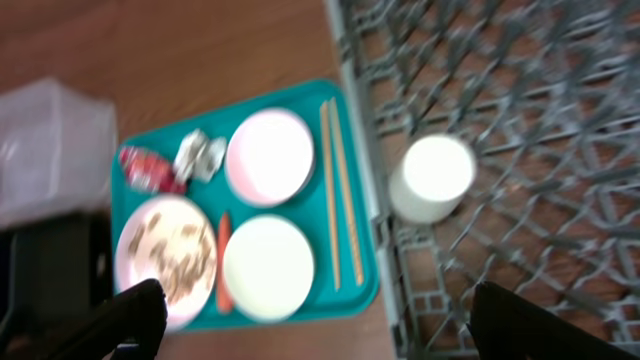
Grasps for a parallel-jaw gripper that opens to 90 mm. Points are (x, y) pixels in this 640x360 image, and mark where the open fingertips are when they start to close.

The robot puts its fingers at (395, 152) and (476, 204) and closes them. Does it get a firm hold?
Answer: Yes

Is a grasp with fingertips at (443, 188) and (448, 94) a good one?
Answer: No

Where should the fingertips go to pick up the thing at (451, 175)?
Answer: [[390, 164], [472, 206]]

